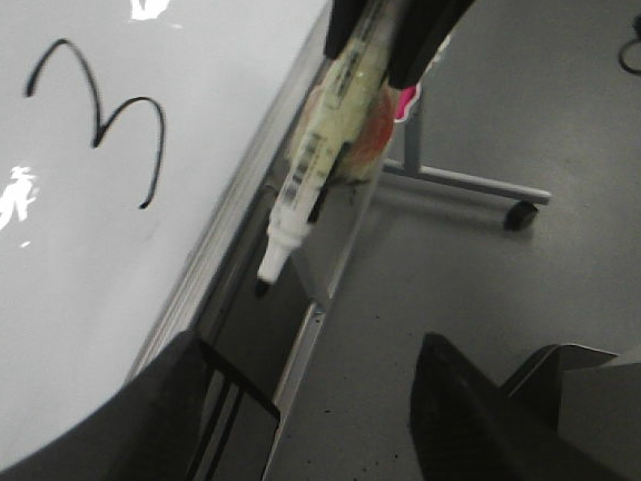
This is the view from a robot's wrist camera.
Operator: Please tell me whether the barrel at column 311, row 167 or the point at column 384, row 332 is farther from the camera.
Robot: The point at column 384, row 332 is further away.
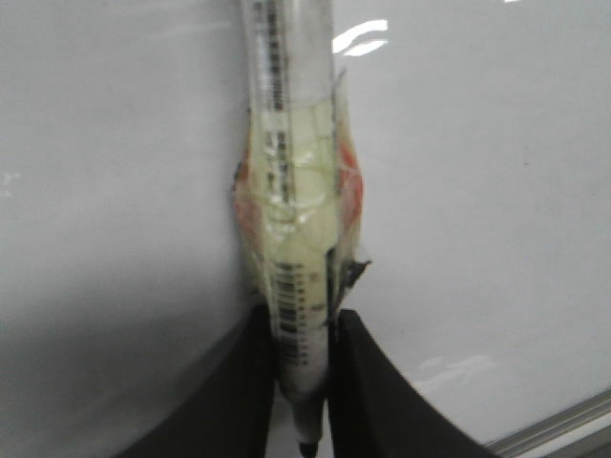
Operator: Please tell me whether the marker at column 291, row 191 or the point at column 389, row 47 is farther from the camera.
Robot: The point at column 389, row 47 is further away.
